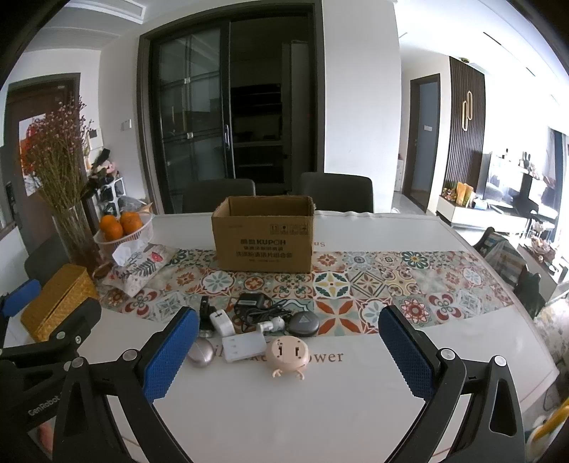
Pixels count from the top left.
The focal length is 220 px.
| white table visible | True. |
